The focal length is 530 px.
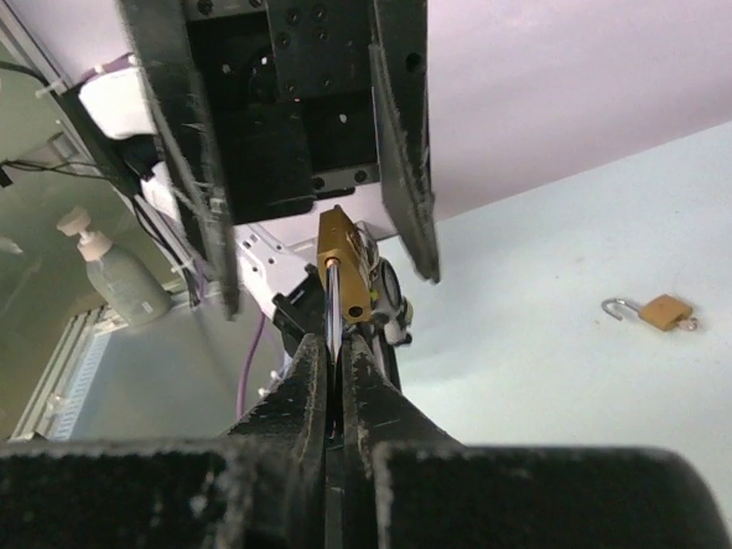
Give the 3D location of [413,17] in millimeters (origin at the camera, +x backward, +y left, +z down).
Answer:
(-194, -17, -93)

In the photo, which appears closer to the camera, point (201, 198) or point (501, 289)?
point (201, 198)

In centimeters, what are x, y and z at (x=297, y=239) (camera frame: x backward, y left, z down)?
(-77.5, 10.0, -5.0)

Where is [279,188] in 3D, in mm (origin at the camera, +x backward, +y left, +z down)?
(-232, 38, -37)

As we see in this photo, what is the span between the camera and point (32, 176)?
754mm

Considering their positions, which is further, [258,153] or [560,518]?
[258,153]

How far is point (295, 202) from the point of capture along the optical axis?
23.6 centimetres

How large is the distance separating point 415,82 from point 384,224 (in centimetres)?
63.1

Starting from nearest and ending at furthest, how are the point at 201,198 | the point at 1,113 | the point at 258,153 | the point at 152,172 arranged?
1. the point at 201,198
2. the point at 258,153
3. the point at 152,172
4. the point at 1,113

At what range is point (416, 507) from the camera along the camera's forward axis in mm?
32

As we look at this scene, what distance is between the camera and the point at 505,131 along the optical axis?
2.614 ft

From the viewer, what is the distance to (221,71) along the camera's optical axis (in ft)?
0.692

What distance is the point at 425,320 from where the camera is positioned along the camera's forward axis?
2.164 feet

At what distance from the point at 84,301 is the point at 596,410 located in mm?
913

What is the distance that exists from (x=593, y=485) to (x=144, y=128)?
477 millimetres

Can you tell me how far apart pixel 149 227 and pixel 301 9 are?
68.9cm

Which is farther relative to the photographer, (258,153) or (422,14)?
(258,153)

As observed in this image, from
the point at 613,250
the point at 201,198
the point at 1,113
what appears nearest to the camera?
the point at 201,198

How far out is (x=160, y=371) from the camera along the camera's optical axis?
763 mm

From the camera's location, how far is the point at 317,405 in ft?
0.301

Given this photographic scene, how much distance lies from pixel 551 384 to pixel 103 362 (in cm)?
67.4

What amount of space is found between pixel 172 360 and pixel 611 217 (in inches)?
24.84

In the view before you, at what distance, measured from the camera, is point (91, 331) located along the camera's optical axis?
91.6 centimetres
